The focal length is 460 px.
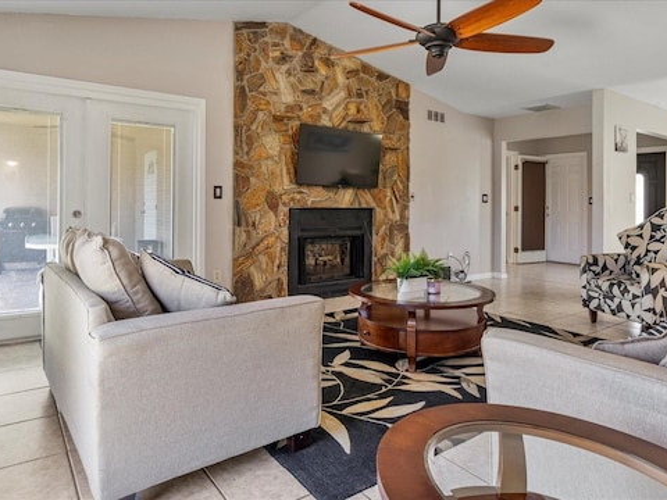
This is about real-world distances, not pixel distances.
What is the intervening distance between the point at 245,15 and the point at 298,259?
2412 millimetres

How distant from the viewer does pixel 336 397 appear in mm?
2409

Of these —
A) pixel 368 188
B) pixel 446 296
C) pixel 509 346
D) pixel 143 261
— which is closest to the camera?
pixel 509 346

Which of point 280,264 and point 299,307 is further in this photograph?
point 280,264

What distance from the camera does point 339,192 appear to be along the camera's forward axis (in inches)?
208

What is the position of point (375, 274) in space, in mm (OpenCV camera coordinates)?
(519, 296, 5623)

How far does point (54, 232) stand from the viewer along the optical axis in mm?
3673

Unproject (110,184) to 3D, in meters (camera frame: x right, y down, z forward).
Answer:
(-1.84, -0.55, 3.90)

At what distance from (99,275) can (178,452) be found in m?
0.68

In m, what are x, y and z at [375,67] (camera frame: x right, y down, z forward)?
(0.51, -2.17, 5.50)

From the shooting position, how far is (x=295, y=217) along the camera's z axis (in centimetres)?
497

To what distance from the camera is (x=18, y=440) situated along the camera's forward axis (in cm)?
200

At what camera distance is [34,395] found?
8.24ft

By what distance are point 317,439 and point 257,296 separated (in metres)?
2.87

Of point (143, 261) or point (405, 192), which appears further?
point (405, 192)

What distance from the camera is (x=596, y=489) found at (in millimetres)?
1019

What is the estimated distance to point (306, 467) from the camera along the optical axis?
68.7 inches

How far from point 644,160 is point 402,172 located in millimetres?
4992

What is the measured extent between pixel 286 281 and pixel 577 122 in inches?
166

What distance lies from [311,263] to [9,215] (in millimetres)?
2826

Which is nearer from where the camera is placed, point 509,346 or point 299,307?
point 509,346

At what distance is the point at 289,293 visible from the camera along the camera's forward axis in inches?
195

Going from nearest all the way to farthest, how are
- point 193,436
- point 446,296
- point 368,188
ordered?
point 193,436
point 446,296
point 368,188
